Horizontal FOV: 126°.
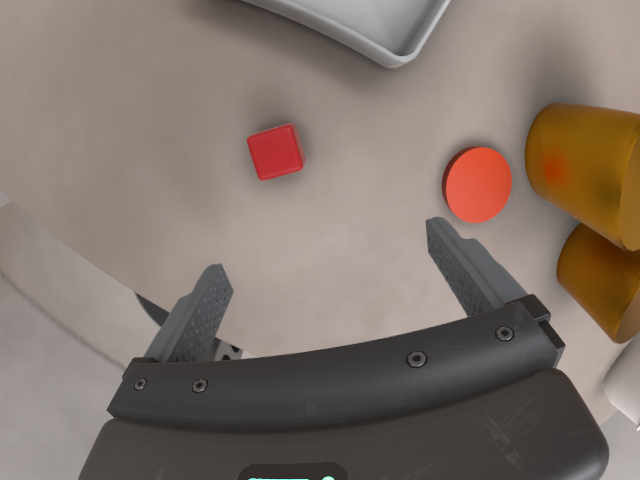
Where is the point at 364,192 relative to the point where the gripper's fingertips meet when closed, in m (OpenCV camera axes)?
(0.026, -0.040, 0.029)

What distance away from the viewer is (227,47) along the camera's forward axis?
0.14 m

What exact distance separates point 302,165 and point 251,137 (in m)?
0.03

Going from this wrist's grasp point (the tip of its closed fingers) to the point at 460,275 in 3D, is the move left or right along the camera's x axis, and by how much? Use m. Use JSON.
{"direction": "right", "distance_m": 0.052}

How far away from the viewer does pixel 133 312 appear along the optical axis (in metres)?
1.17

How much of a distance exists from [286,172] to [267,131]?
0.079 ft

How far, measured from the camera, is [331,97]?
15.6 cm

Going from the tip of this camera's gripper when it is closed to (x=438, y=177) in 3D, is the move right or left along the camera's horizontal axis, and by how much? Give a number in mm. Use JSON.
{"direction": "right", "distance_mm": 75}

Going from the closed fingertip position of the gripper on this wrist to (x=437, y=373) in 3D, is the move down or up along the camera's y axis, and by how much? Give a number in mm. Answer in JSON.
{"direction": "down", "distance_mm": 17}

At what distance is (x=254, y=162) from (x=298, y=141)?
0.03 m

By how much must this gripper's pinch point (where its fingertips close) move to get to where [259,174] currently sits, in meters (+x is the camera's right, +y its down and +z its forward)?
(-0.034, -0.045, -0.001)

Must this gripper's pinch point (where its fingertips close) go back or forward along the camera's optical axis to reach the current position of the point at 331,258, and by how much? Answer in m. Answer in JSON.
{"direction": "forward", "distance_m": 0.050}

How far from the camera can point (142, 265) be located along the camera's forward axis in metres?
0.21

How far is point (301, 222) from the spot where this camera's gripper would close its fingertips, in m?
0.05

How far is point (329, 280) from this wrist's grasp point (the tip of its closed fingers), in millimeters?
61

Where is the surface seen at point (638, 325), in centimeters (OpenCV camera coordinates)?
(26.3, 7.1, 12.8)

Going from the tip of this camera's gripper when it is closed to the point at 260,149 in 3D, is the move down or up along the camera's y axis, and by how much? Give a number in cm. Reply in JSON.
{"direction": "up", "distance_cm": 5.7}

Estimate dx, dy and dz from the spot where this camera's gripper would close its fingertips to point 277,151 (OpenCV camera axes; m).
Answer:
(-0.024, -0.056, -0.007)

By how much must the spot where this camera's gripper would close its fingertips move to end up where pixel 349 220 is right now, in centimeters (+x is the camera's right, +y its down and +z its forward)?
(1.7, -2.2, 3.7)

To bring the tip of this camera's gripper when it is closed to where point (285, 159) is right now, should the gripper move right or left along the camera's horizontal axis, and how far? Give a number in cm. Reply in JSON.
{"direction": "left", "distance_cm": 2.0}
